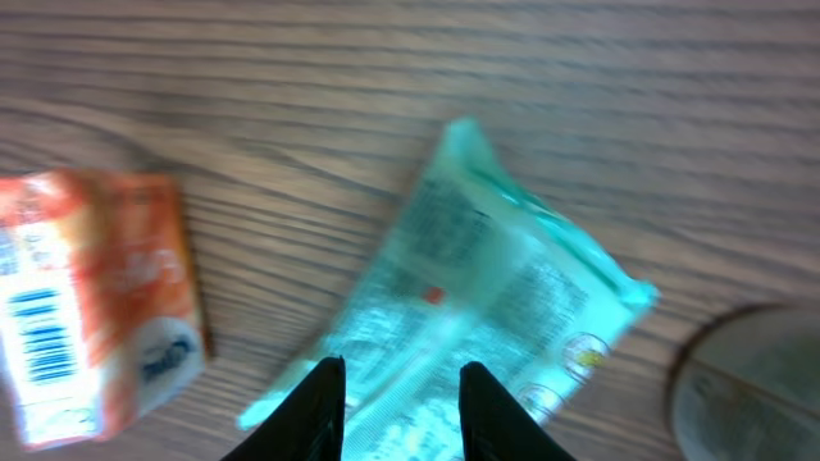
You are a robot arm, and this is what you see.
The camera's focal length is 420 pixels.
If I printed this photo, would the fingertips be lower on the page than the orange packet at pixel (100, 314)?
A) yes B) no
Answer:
A
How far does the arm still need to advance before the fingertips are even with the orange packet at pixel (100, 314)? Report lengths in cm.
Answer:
2.2 centimeters
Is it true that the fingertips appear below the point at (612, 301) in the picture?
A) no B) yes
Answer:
B
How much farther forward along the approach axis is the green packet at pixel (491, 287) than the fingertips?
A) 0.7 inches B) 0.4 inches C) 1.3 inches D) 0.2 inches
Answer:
C
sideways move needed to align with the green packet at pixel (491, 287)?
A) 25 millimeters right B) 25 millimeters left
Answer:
A
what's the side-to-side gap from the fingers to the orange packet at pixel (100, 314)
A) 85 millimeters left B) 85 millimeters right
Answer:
A
